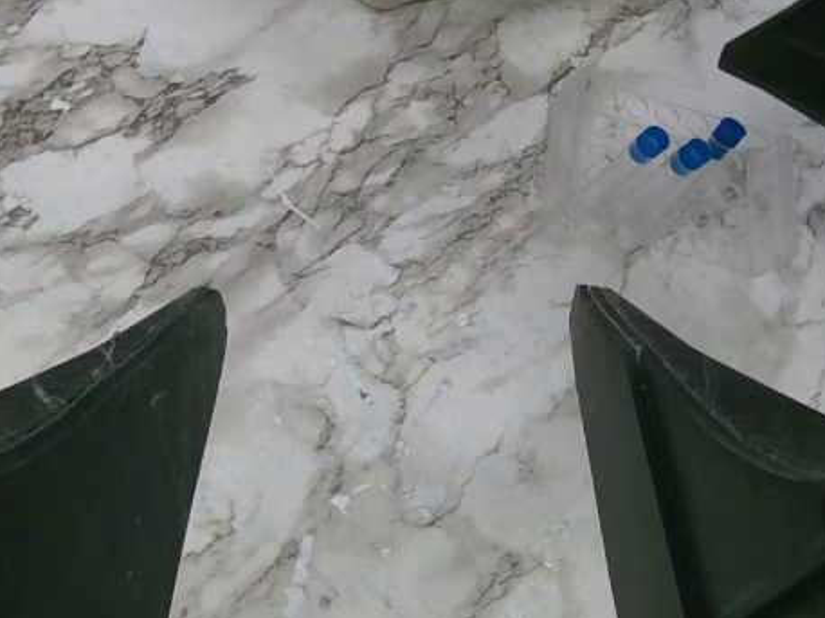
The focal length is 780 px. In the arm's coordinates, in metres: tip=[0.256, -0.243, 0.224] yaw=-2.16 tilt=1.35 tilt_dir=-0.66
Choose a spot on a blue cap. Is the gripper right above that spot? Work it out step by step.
Blue cap: at (652, 141)
Going straight down, the gripper lands at: (282, 467)
Gap right in the picture ≈ 0.142 m
Gap up in the picture ≈ 0.130 m
Picture right, in the arm's axes = (cos(yaw), sin(yaw)) = (cos(-2.16), sin(-2.16)) = (-0.556, -0.831)
Picture up, in the arm's axes = (-sin(yaw), cos(yaw)) = (0.831, -0.556)
Move = gap right × picture right + gap up × picture up = 0.142 × (-0.556, -0.831) + 0.130 × (0.831, -0.556) = (0.029, -0.190) m
Target = tip + move = (0.256, -0.243) + (0.029, -0.190) = (0.285, -0.433) m
Length of the move = √(0.029² + (-0.190)²) = 0.192 m
Lined up (within 0.02 m)? 0.192 ≥ 0.02, so no
